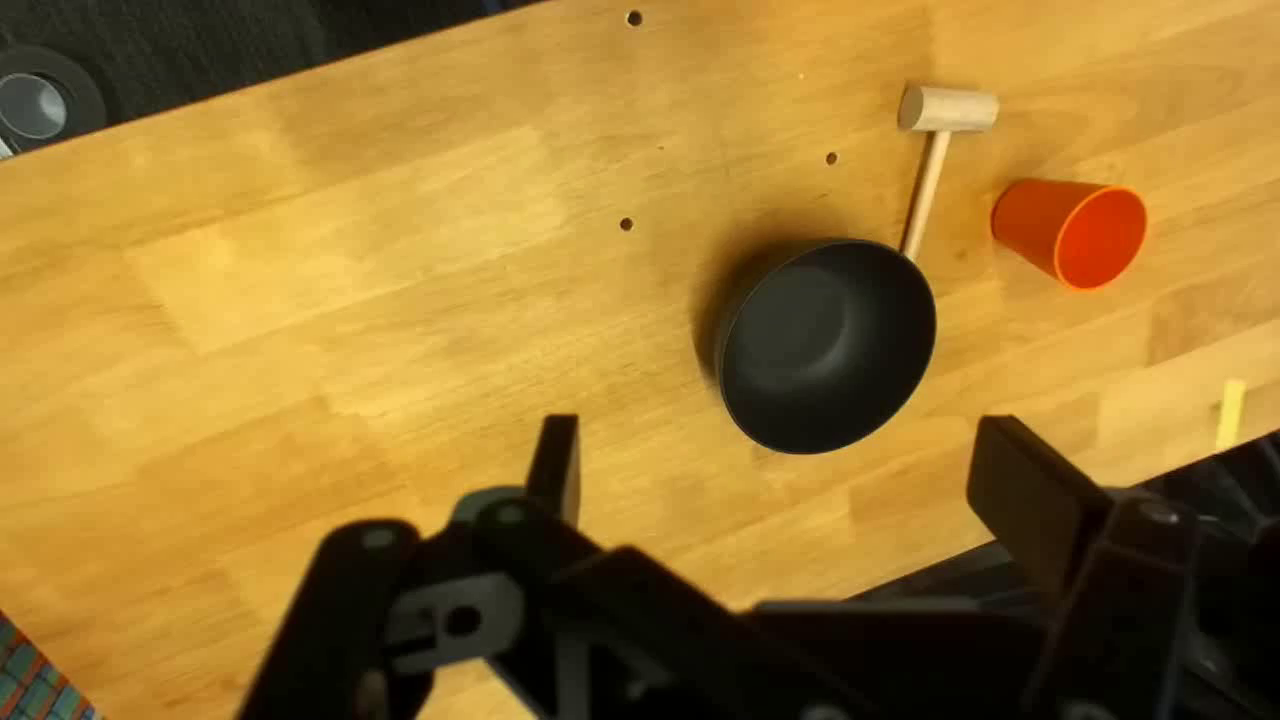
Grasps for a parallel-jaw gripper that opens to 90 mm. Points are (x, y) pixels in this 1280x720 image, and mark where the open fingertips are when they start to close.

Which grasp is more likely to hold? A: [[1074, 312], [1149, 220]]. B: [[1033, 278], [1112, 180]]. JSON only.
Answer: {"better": "B", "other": "misses"}

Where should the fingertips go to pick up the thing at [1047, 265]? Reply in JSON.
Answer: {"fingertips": [[1044, 285], [1104, 175]]}

